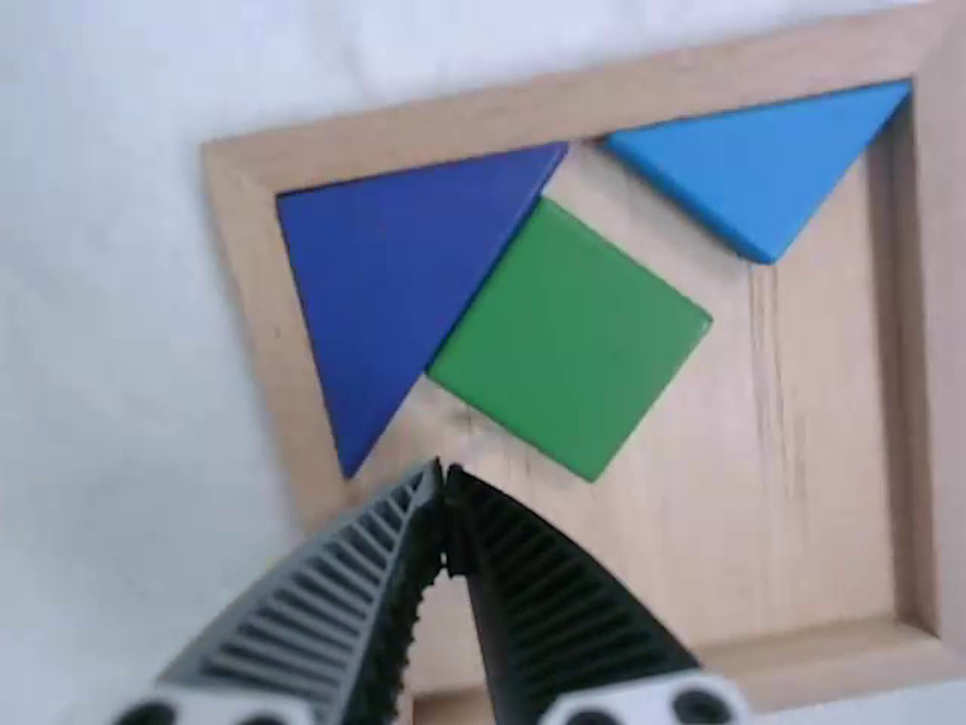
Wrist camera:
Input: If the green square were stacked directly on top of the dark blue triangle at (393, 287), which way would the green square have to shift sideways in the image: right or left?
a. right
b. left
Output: b. left
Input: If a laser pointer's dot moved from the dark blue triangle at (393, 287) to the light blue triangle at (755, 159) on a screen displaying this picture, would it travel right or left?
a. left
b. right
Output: b. right
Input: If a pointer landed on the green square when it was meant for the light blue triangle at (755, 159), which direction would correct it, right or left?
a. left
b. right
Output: b. right
